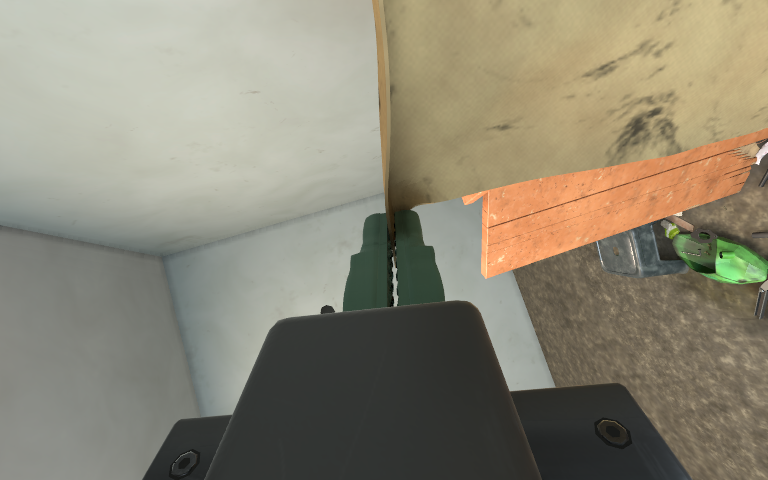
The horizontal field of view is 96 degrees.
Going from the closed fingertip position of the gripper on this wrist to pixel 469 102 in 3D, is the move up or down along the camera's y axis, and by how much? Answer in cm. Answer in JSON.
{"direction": "up", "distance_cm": 5.5}

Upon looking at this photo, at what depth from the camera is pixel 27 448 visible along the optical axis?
124.4 centimetres

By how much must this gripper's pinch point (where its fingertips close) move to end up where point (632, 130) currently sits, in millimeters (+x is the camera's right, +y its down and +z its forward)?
(131, -54, 20)

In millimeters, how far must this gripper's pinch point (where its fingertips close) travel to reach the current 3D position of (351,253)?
2603

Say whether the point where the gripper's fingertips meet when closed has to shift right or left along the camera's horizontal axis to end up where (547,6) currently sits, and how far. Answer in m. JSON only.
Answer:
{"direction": "right", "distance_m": 0.058}

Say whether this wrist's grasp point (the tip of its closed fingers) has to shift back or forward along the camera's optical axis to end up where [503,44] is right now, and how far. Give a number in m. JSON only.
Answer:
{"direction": "back", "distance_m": 0.030}

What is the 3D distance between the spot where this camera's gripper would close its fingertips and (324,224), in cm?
264.9

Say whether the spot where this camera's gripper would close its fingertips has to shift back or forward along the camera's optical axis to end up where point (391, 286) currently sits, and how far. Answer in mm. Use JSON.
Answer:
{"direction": "back", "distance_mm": 41}

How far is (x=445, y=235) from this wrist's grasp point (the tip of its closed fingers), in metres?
2.735

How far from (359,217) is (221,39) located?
197.5cm

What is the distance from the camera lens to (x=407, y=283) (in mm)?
111

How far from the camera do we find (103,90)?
90.7 cm

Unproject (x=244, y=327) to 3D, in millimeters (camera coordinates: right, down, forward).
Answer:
(-1048, 657, 2591)

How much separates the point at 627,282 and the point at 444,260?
4.302 ft

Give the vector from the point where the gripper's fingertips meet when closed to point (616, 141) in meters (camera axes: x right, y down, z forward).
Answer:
(0.124, -0.048, 0.023)

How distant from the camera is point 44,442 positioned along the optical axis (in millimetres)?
1311

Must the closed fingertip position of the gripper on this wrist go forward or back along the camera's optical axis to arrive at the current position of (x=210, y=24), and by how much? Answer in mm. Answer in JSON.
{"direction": "forward", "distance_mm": 650}

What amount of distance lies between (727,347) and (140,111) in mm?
2244

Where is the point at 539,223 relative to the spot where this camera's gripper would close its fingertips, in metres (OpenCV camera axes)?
(0.386, -0.035, 0.698)

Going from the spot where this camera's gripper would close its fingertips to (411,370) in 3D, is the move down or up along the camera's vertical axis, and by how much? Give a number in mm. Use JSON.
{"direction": "down", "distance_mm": 21}
